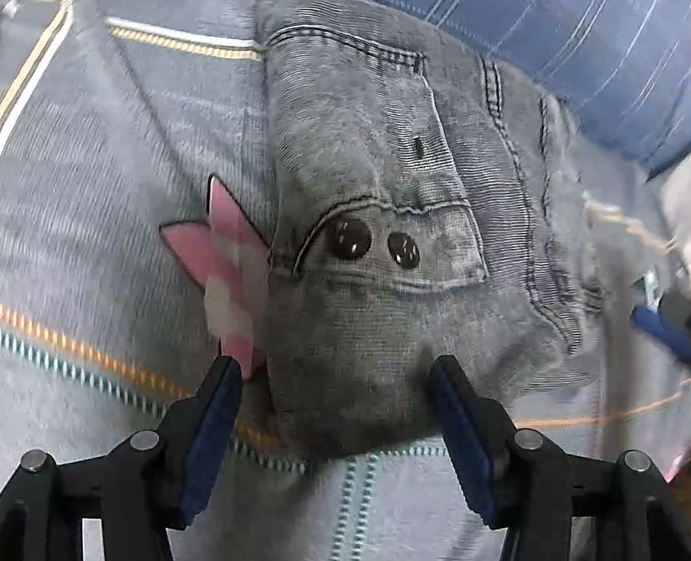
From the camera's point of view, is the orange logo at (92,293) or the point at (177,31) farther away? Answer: not found
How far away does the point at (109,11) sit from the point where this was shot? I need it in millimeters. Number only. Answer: 169
